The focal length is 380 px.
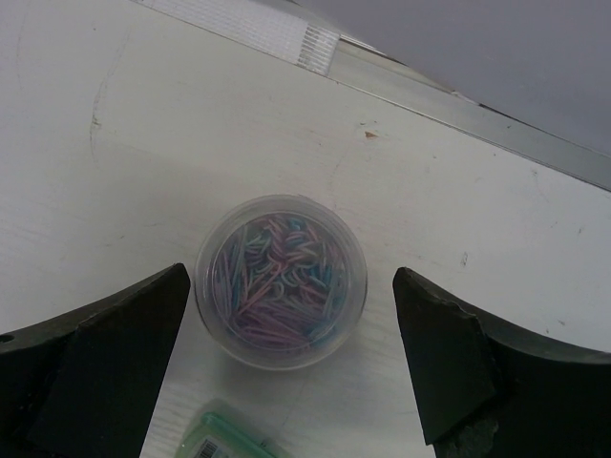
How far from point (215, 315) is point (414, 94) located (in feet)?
0.526

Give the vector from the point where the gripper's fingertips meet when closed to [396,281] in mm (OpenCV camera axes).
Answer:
(43, 2, 2)

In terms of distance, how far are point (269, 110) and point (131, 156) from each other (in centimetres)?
7.0

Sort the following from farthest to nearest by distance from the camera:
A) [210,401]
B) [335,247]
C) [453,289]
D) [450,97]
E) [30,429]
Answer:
[450,97]
[453,289]
[210,401]
[335,247]
[30,429]

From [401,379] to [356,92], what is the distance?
0.479 ft

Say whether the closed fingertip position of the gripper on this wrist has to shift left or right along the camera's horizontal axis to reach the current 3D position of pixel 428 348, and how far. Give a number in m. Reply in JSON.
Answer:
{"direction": "right", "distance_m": 0.043}

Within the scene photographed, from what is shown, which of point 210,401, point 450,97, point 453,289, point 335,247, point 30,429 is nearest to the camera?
point 30,429

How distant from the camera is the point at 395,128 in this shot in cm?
19.6

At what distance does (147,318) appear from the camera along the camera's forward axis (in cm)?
11.4

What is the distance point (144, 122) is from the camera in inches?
6.92

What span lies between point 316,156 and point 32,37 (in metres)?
0.144

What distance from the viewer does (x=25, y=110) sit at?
0.168 m

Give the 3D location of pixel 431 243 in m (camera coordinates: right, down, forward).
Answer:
(0.064, 0.005, 0.190)

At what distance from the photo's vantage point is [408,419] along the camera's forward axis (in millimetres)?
175

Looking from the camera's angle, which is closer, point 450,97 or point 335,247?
point 335,247

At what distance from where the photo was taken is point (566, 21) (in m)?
0.169

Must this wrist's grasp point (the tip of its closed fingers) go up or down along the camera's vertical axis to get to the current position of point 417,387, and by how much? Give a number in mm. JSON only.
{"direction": "down", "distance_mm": 34}

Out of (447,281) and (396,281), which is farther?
(447,281)

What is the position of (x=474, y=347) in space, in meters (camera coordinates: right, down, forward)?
(0.037, 0.025, 0.082)

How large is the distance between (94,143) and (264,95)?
0.083 metres

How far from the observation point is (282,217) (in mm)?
143

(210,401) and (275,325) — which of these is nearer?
(275,325)

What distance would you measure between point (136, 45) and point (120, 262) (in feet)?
0.348

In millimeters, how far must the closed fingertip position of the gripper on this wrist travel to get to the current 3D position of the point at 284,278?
8

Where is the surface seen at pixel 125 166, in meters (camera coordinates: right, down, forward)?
(-0.083, -0.032, 0.171)

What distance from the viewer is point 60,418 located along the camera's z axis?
74mm

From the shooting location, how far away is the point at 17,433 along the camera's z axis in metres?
0.066
